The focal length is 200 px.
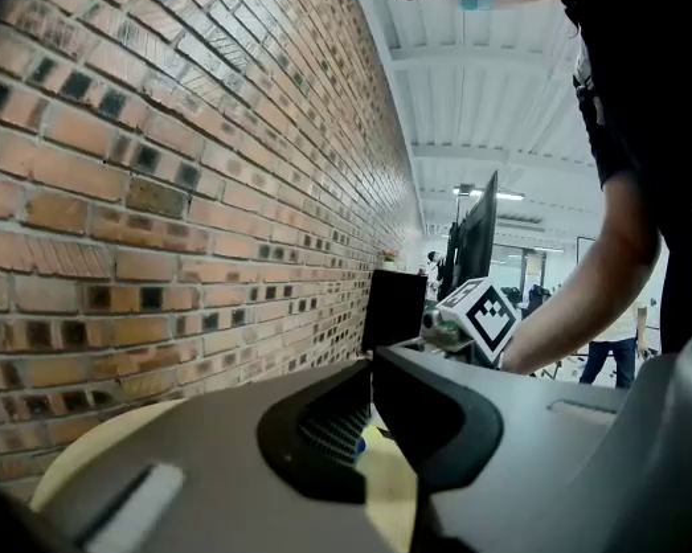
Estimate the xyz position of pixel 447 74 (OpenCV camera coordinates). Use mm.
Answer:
(945, -1971, 1212)

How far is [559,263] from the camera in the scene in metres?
3.88

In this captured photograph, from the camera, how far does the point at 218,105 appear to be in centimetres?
31.4

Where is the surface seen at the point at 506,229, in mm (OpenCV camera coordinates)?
(4257, -1172, 4229)

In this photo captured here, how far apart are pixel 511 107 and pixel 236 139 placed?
274.8 cm

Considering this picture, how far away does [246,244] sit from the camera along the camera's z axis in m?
0.50

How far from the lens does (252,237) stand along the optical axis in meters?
0.51

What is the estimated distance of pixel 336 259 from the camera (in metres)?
0.99

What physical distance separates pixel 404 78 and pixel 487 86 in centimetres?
88.9

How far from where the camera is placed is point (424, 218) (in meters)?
4.59

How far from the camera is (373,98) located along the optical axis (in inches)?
38.30

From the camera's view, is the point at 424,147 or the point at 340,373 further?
the point at 424,147

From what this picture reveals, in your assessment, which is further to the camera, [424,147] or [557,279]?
[557,279]

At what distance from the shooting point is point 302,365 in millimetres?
851

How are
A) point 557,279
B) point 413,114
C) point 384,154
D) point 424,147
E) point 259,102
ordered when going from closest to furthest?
point 259,102 → point 384,154 → point 413,114 → point 424,147 → point 557,279

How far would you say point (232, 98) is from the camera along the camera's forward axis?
1.087ft

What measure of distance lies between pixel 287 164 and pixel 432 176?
3826 mm

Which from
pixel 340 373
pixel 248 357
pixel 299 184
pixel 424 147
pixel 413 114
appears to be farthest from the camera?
pixel 424 147

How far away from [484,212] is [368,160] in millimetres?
787

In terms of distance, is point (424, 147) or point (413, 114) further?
point (424, 147)

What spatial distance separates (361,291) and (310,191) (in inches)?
34.75

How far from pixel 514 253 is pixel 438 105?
477.1cm

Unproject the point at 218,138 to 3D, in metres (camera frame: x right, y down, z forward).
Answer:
(-0.292, -0.292, 0.349)
